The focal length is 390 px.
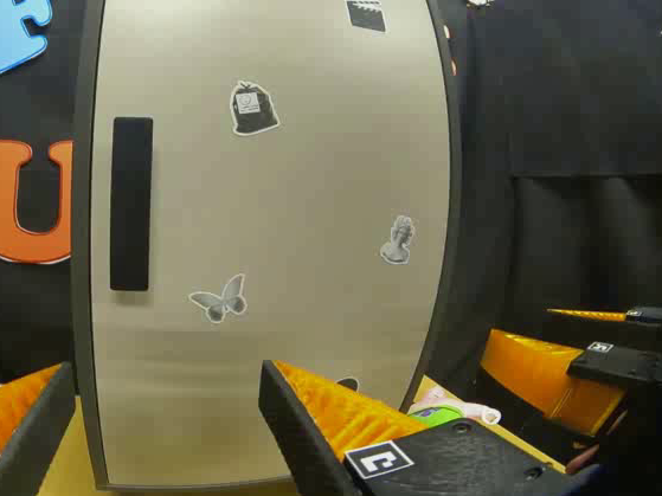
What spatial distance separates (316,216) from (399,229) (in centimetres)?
9.5

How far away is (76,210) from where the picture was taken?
245 mm

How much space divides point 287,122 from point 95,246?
0.203 m

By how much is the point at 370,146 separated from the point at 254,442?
14.48 inches

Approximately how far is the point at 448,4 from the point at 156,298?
1326mm

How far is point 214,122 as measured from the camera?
0.284m

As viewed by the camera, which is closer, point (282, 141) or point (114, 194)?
point (114, 194)

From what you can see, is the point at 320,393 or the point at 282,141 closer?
the point at 320,393

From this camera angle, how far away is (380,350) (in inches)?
16.02

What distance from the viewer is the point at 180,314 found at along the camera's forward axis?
11.84 inches

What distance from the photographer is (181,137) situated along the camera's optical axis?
27.4cm

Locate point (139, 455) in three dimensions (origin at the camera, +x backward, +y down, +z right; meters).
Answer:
(-0.318, 0.264, -0.172)

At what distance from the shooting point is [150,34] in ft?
0.804

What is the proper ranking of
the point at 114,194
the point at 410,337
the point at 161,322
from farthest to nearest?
the point at 410,337 → the point at 161,322 → the point at 114,194

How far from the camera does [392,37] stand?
351mm

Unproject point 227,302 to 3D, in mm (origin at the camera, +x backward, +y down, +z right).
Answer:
(-318, 54, -86)

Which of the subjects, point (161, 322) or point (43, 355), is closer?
point (161, 322)

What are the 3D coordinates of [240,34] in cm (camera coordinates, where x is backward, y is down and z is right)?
(-28.1, -21.3, -6.4)

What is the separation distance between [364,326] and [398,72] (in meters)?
0.292

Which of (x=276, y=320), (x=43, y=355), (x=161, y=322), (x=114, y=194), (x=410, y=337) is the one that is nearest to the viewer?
(x=114, y=194)

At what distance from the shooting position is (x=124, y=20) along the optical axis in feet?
0.760

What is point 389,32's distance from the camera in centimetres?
34.8

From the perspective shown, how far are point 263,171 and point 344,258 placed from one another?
12.0 centimetres
